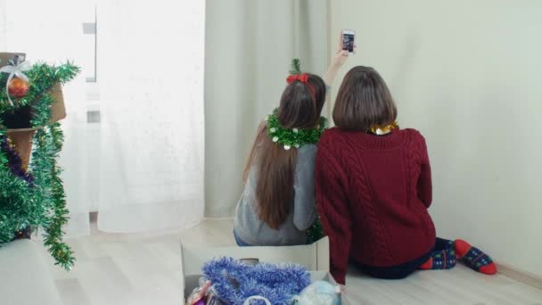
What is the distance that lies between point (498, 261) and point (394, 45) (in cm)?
113

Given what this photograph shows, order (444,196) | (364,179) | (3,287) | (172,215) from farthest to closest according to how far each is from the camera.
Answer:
(172,215), (444,196), (364,179), (3,287)

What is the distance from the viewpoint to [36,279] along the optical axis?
1.02 metres

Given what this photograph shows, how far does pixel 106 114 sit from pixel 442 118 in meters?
1.60

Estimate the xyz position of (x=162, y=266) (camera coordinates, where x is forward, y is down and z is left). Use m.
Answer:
(2.32, 0.48, 0.46)

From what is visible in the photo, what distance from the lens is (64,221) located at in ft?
4.85

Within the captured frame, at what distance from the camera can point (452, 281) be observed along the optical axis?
2066mm

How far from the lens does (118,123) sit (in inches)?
108

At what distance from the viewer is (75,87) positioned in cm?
261

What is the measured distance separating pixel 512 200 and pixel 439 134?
45 centimetres

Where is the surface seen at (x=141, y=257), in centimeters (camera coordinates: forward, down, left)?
(244, 47, 58)

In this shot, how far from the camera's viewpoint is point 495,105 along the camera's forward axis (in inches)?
85.3

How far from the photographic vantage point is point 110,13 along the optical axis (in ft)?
8.82

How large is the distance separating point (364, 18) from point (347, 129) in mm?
1184

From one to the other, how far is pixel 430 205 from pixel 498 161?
33cm

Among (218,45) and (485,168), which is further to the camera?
(218,45)

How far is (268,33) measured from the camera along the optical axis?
10.1 ft

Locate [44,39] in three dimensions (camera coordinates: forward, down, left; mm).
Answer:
(2512, -518, 1043)

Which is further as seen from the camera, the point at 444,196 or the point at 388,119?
the point at 444,196

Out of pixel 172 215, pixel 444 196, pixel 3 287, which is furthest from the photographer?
pixel 172 215

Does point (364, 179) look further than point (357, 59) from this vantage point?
No

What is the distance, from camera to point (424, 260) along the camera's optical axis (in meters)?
2.11

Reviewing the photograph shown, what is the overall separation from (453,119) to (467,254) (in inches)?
22.5
